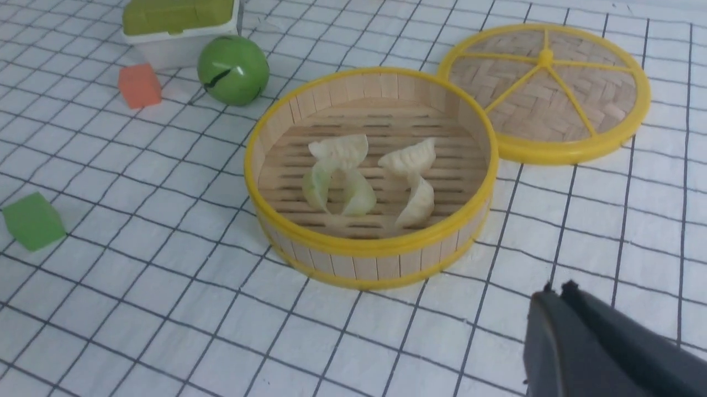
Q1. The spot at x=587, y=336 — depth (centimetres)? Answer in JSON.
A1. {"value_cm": 9.0}

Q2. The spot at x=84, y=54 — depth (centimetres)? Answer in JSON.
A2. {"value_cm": 66.4}

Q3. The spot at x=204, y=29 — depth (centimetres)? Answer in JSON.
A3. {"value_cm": 57.5}

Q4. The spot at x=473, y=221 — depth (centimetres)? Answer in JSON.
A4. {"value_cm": 40.6}

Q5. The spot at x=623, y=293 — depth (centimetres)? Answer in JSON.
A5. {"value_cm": 39.4}

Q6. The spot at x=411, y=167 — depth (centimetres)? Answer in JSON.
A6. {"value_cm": 44.4}

